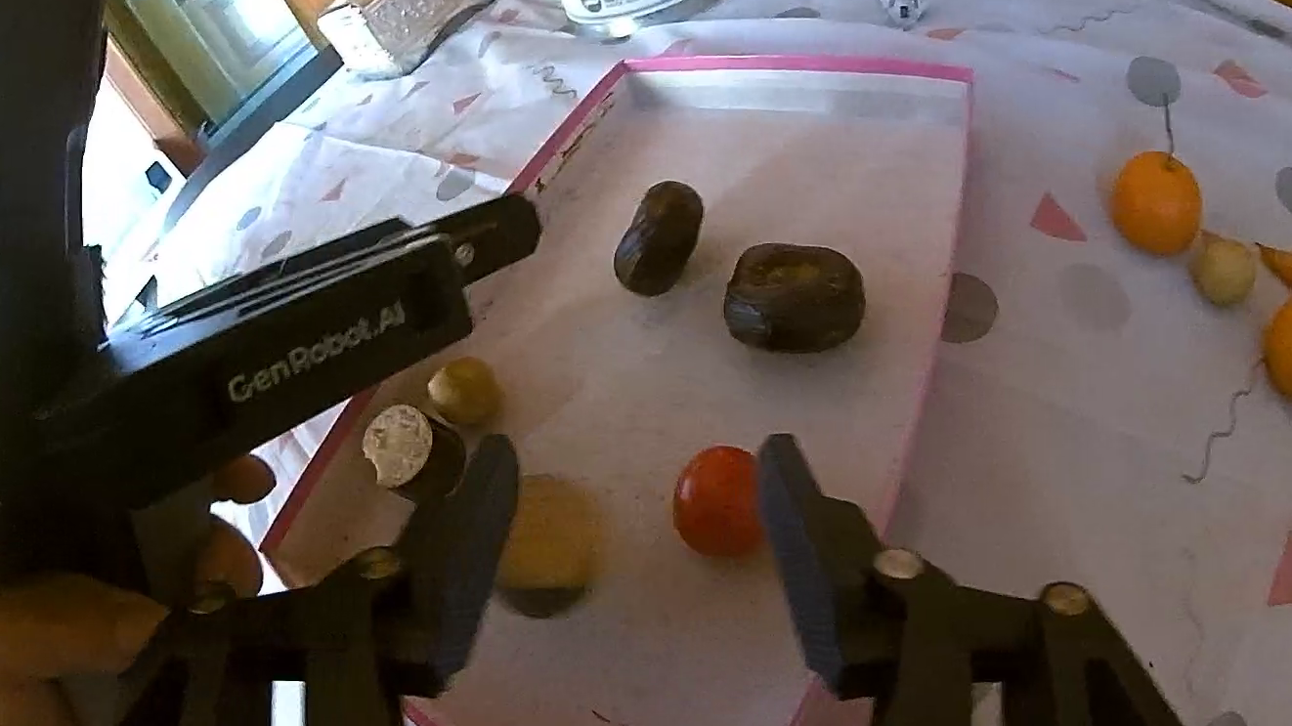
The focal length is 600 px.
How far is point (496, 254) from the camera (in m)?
0.151
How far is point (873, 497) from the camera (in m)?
0.154
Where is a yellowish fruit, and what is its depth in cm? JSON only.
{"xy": [550, 542], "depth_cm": 15.9}
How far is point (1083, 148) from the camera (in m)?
0.207
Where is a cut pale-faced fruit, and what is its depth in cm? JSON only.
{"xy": [403, 446], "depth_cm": 19.5}
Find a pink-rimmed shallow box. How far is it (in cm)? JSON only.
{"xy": [797, 65], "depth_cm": 26.2}
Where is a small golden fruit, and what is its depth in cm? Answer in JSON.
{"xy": [464, 392], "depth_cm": 20.8}
